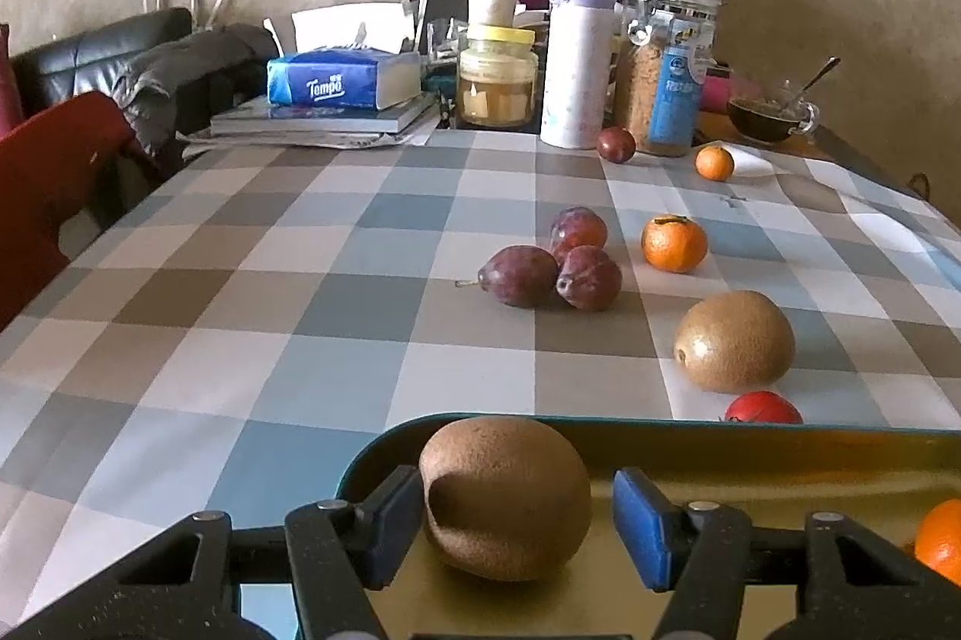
<question>Is the plum at (591, 280) more than 0.023 m in width?</question>
<answer>Yep</answer>
<question>farther from camera: the gold tray or the plum at (591, 280)?</question>
<answer>The plum</answer>
<question>The tissue box at (325, 78) from the brown kiwi at (507, 487), distance?</question>
<answer>0.571 m</answer>
<question>how far is it the plum at (591, 280) to the gold tray at (777, 473)</question>
<answer>0.140 m</answer>
